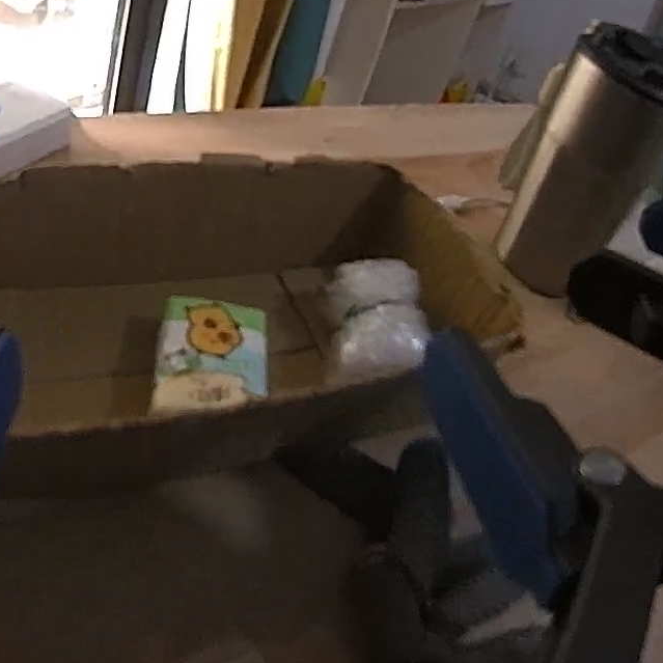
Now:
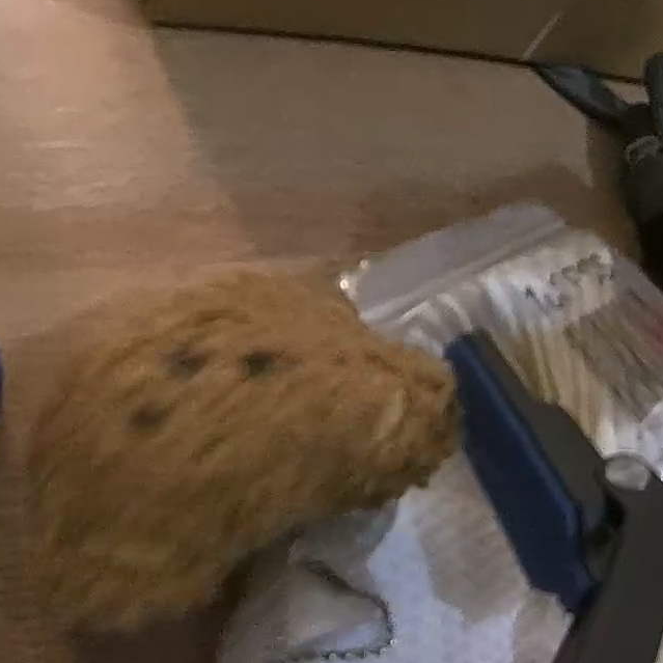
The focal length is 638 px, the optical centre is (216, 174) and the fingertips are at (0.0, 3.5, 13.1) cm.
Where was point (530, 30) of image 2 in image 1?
[258, 451]
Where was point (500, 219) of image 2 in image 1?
out of view
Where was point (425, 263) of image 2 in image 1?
out of view
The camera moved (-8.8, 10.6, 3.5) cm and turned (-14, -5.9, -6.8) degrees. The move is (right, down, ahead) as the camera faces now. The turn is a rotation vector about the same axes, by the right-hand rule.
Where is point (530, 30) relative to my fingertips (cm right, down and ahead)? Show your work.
In image 1: (258, 451)
Lens distortion: too large to triangulate
Estimated depth ≈ 21.2 cm
Right of the camera ≈ 11.7 cm
Down from the camera ≈ -5.3 cm
Offset = (right, down, depth) - fingertips = (11.7, -5.3, 21.2) - (0.0, 3.5, 13.1) = (11.7, -8.8, 8.1) cm
Between the fingers? no
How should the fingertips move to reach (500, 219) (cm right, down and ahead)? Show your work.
In image 1: out of view, so can't triangulate
Estimated depth ≈ 15.8 cm
Right of the camera ≈ 7.6 cm
Down from the camera ≈ 1.2 cm
Offset = (right, down, depth) - fingertips = (7.6, 1.2, 15.8) - (0.0, 3.5, 13.1) = (7.6, -2.3, 2.7) cm
Between the fingers? no
